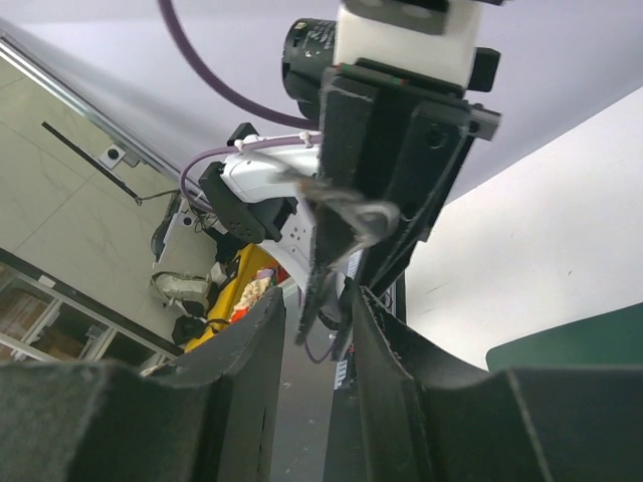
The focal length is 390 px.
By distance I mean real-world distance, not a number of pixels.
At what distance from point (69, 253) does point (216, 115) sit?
2.23 meters

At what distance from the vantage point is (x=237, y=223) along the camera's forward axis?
454mm

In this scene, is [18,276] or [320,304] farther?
[18,276]

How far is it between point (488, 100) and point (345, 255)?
69.5cm

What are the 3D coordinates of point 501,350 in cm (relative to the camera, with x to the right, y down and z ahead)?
(23.8, 13.9, 51.7)

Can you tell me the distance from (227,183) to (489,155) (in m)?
0.62

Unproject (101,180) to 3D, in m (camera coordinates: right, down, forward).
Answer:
(-1.632, -0.487, 2.878)

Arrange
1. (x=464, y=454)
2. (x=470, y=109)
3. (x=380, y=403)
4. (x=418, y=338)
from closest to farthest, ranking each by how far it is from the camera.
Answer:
(x=464, y=454) → (x=380, y=403) → (x=418, y=338) → (x=470, y=109)

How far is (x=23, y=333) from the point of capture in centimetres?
225.8

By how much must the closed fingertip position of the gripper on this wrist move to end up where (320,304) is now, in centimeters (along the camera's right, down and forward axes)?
(0.1, 1.1, 4.3)

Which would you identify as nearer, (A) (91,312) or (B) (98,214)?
(A) (91,312)

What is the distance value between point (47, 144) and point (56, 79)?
234.4cm

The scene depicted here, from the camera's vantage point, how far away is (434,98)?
158mm

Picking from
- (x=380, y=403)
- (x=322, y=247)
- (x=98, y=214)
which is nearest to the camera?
(x=380, y=403)

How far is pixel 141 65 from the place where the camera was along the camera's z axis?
78.2 cm

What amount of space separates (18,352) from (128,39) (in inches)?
87.49

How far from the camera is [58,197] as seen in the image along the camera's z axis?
2623mm

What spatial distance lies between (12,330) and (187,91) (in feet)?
7.28

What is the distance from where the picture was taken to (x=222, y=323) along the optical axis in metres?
2.45

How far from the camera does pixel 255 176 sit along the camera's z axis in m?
0.40

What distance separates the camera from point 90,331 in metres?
2.49

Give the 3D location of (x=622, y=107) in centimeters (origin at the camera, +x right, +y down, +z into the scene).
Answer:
(47.9, -22.1, 62.1)

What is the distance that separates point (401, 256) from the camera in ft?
0.69

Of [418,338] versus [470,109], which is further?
[470,109]

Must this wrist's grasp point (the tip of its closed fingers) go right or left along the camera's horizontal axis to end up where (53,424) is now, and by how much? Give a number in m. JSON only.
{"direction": "left", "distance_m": 0.020}

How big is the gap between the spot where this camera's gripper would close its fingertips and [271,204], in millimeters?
321

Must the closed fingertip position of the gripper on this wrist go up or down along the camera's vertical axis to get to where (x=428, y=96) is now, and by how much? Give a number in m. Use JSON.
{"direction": "up", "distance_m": 0.078}
